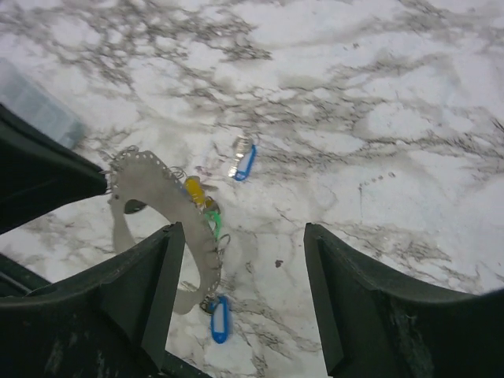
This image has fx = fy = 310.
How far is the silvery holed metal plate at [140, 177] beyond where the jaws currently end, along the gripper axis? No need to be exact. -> 3 in
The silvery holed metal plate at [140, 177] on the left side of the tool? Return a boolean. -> true
